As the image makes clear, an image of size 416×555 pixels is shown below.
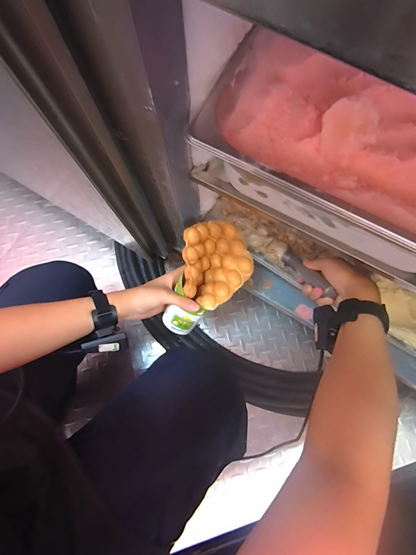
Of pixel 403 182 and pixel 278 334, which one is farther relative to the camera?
pixel 278 334

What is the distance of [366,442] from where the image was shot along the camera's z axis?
22.9 centimetres

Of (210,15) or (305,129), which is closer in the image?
(210,15)

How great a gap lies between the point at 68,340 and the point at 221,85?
1.245ft

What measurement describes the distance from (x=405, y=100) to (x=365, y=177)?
9.1cm

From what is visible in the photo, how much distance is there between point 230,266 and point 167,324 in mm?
147

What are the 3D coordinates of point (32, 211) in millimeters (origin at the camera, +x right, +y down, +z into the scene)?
(-558, -211, 861)

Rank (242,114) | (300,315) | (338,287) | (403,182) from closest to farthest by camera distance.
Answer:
(242,114)
(403,182)
(338,287)
(300,315)

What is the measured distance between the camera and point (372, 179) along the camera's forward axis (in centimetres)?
33.6

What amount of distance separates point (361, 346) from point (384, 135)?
0.251 m

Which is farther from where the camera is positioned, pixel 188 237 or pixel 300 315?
pixel 300 315

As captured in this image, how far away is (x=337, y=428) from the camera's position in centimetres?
25.2

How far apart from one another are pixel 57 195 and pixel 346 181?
0.976 m

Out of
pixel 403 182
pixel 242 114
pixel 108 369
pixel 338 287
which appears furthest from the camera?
pixel 108 369

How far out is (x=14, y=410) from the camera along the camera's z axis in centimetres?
39.3

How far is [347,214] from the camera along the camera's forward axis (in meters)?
0.239

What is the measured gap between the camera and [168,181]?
345 mm

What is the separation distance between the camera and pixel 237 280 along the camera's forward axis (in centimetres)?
43.7

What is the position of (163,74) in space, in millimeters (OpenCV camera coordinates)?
(-35, -157, 209)

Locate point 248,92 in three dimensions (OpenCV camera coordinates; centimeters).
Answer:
(4.4, -20.1, 29.4)

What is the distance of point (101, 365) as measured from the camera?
2.446ft

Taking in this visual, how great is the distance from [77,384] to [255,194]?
0.687 meters

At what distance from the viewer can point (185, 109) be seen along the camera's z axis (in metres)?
0.261
